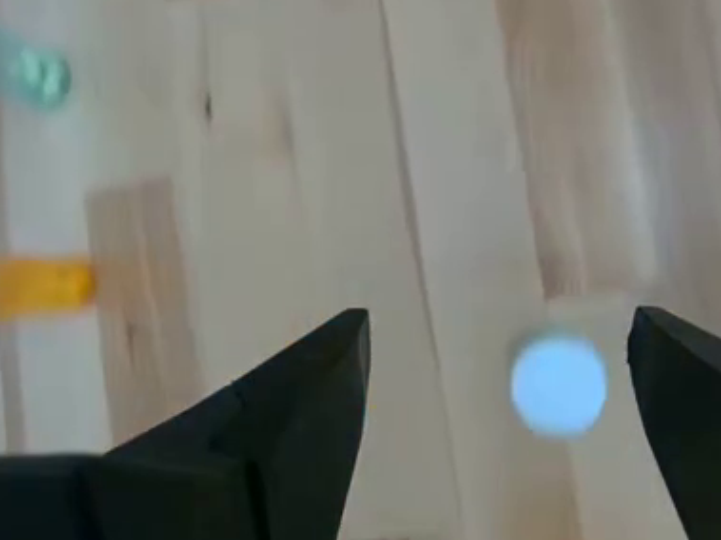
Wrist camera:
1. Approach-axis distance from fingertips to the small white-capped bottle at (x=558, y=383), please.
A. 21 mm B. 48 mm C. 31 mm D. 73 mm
B. 48 mm
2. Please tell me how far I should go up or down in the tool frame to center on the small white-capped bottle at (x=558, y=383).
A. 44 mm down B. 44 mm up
A. 44 mm down
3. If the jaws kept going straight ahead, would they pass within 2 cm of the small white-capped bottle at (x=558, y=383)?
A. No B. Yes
A. No
